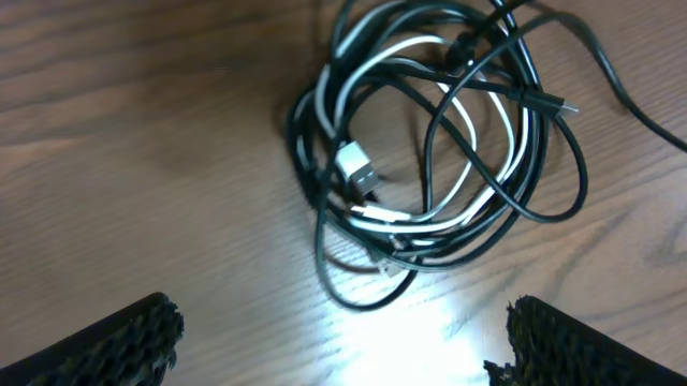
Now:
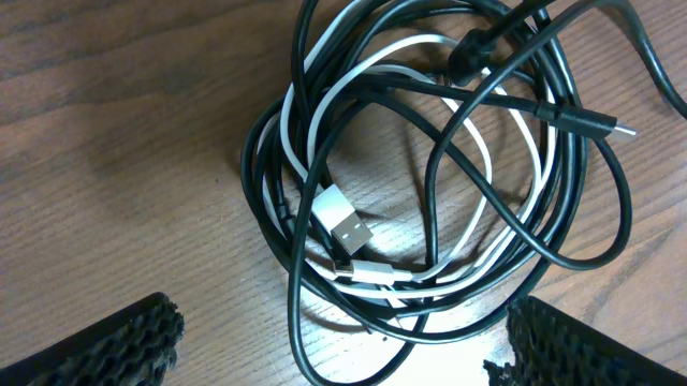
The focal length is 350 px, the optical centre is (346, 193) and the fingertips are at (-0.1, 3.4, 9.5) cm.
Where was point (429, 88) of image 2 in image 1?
[430, 76]
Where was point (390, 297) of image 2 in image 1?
[393, 233]
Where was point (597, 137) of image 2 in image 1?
[552, 114]
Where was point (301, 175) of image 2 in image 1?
[329, 134]
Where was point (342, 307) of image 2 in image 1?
[357, 237]
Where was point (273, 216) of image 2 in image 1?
[305, 166]
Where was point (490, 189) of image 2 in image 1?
[473, 154]
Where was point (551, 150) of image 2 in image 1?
[524, 132]
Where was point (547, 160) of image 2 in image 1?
[521, 140]
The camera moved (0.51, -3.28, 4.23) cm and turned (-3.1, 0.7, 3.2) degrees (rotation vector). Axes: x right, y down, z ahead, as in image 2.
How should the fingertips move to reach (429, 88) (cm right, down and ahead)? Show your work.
Same point in image 1: (430, 76)
Lens distortion: small
Corrected for the turn = (430, 76) rotated by (3.1, -0.7, -3.2) degrees = (420, 50)
Shift in y = 50 − 88 = -38 px
Pixels from centre = 50 − 193 = -143 px
Depth = (focal length × move down − pixels from centre × move ahead) ÷ shift = (350 × (-3.28) − (-143) × 4.23) ÷ (-38) = (-1148 − (-604.89)) ÷ (-38) = -543.11 ÷ (-38) = 14.3 cm
Right of the camera = (x − centre x) × depth ÷ focal length = (429 − 346) × 14.3 ÷ 350 = 3.4 cm
Down from the camera = (y − centre y) × depth ÷ focal length = (88 − 193) × 14.3 ÷ 350 = -4.3 cm
From the fingertips = (right, down, depth) − fingertips = (3.4, -4.3, 14.3) − (-0.1, 3.4, 9.5) = (3.5, -7.7, 4.8) cm
Between the fingers? no
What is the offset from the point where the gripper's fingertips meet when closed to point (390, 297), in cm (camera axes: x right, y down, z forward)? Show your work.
Same point in image 1: (393, 233)
Lens distortion: small
Corrected for the turn = (393, 233) rotated by (3.1, -0.7, -3.2) degrees = (390, 211)
Shift in y = 211 − 297 = -86 px
Pixels from centre = 211 − 193 = 18 px
Depth = (focal length × move down − pixels from centre × move ahead) ÷ shift = (350 × (-3.28) − 18 × 4.23) ÷ (-86) = (-1148 − 76.14) ÷ (-86) = -1224.14 ÷ (-86) = 14.2 cm
Right of the camera = (x − centre x) × depth ÷ focal length = (390 − 346) × 14.2 ÷ 350 = 1.8 cm
Down from the camera = (y − centre y) × depth ÷ focal length = (297 − 193) × 14.2 ÷ 350 = 4.2 cm
From the fingertips = (right, down, depth) − fingertips = (1.8, 4.2, 14.2) − (-0.1, 3.4, 9.5) = (1.9, 0.8, 4.7) cm
Between the fingers? no
